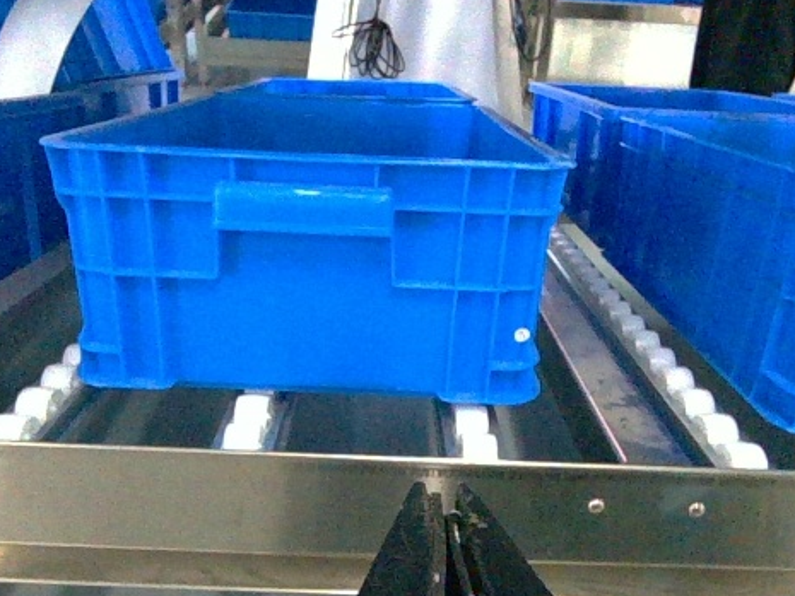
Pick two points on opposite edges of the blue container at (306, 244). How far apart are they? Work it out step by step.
Actual size ~ 29.2 cm
Edge pixels: (70, 235), (545, 255)
Apparent size = sqrt((545 - 70)**2 + (255 - 235)**2) = 475 px
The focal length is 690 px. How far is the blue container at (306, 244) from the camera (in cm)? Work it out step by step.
Depth = focal length * actual size / apparent size = 690 * 29.2 / 475 = 42.4 cm
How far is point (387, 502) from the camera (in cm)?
38.1
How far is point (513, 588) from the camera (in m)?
0.08
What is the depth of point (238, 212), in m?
0.39
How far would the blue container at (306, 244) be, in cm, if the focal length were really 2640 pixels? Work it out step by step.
Depth = focal length * actual size / apparent size = 2640 * 29.2 / 475 = 162.3 cm
